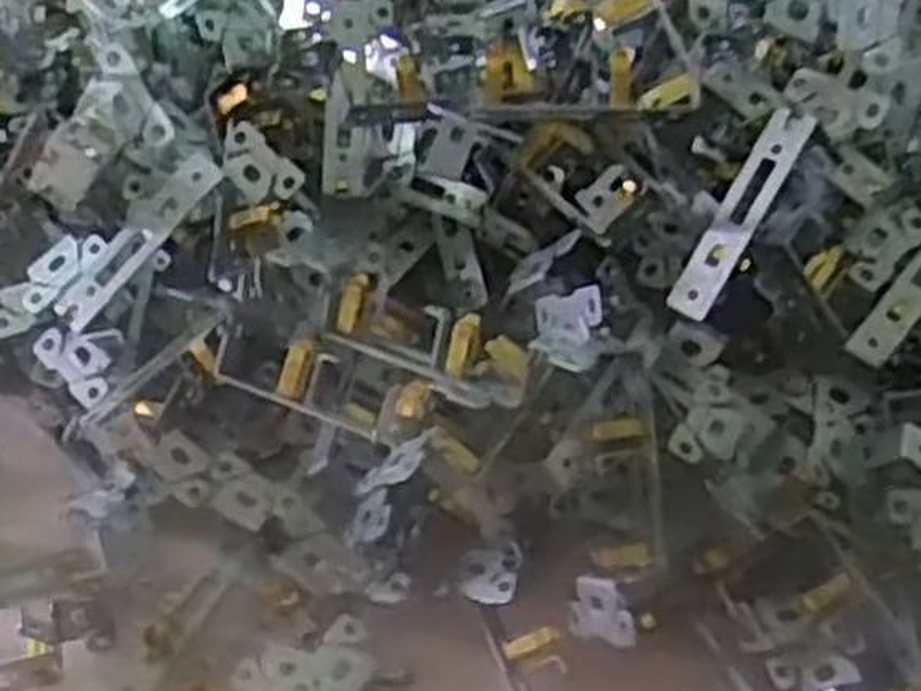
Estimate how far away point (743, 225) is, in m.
0.361
